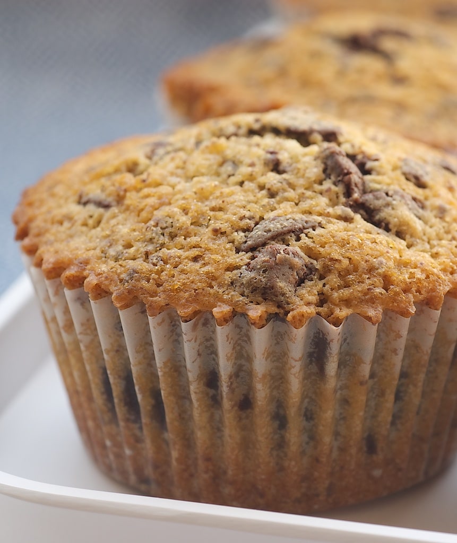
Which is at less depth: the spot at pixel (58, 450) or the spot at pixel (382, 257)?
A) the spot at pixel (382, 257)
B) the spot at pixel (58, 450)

A)

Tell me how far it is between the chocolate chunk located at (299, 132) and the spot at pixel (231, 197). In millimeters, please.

19 millimeters.

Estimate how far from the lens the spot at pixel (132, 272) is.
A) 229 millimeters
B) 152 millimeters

B)

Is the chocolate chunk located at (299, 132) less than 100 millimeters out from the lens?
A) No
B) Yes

A)

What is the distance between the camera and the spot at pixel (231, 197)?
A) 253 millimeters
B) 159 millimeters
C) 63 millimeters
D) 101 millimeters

B)

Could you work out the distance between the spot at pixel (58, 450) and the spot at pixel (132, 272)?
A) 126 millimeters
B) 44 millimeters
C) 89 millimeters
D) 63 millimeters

B)

